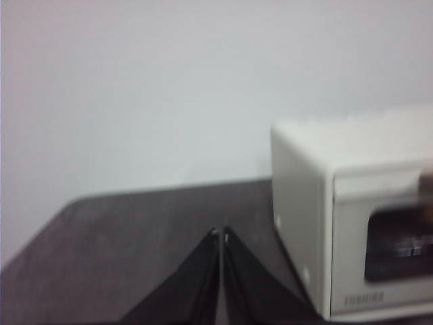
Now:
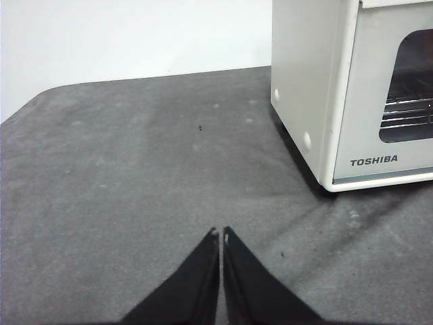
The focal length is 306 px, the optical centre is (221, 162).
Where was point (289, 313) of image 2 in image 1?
on the gripper
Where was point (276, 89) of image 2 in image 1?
[278, 216]
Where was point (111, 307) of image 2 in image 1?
out of view
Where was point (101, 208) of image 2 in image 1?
out of view
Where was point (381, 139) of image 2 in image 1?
[366, 284]
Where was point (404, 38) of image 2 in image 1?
[371, 216]
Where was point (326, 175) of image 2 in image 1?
[324, 310]
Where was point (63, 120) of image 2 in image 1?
[90, 234]
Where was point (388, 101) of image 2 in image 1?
[367, 255]
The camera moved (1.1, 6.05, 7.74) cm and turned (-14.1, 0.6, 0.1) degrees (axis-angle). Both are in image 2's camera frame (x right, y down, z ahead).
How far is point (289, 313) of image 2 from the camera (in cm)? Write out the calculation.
Match in image 1: it moves with the camera, so can't triangulate
Depth ≈ 6.7 cm
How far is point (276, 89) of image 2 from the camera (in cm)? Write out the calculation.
Match in image 1: (278, 216)
Lens distortion: small
With the camera's turn undone = (278, 216) rotated by (14.1, -0.6, -0.1) degrees = (274, 140)
Disparity in y = 140 - 89 = 51 px
Pixels from centre = 140 - 162 = -22 px
Depth = (focal length * move down - pixels from centre * move ahead) / disparity = (306 * 6.05 - (-22) * 7.74) / 51 = (1851.3 - (-170.28)) / 51 = 2021.58 / 51 = 39.6 cm
